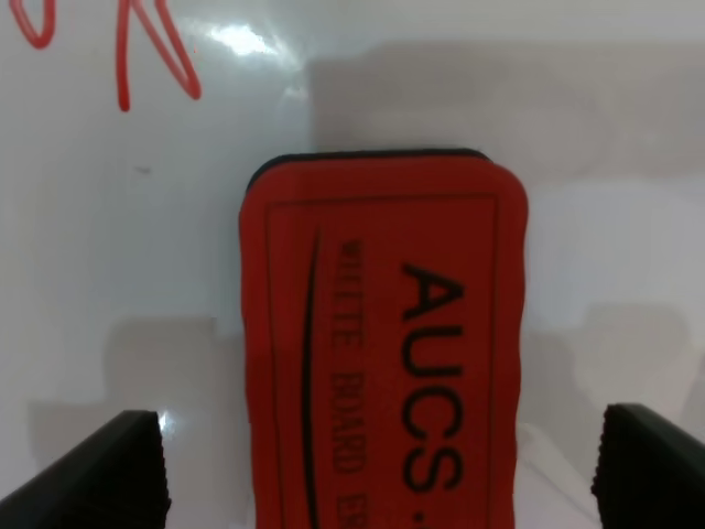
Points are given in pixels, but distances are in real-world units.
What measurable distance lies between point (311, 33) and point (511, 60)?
0.042 m

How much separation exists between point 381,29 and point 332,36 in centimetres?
1.0

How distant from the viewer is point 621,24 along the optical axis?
14.0 cm

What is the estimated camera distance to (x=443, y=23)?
0.138 metres

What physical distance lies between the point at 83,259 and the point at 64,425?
4.1 centimetres

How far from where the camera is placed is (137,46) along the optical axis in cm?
13.8

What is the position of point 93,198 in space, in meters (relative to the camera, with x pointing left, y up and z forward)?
(0.056, 0.013, 0.146)

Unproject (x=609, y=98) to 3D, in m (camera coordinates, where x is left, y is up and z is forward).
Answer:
(-0.055, 0.034, 0.144)

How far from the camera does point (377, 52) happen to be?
0.457 feet

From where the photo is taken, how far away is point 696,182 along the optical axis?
0.149 metres

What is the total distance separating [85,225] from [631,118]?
0.395ft

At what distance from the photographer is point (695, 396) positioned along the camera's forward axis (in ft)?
0.531

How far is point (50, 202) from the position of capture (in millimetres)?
146

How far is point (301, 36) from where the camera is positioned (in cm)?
13.8
